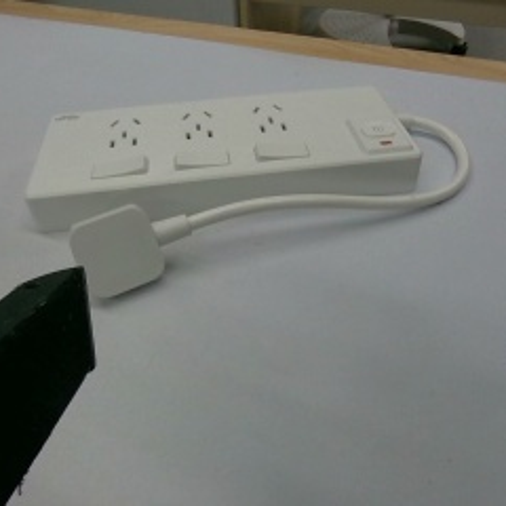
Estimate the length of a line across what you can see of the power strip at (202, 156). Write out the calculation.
Real size ≈ 20.7 cm
Endpoints: (32, 175), (407, 135)
Size in pixels = √((407 - 32)² + (175 - 135)²) = 377 px
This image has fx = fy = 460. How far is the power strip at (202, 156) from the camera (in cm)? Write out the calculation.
Distance = focal length · real size / size in pixels = 460 · 20.7 / 377 = 25.3 cm
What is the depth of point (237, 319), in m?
0.204
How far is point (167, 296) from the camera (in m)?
0.214
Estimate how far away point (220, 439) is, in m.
0.166
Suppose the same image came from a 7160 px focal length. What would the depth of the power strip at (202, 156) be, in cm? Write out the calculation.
Distance = focal length · real size / size in pixels = 7160 · 20.7 / 377 = 393.1 cm
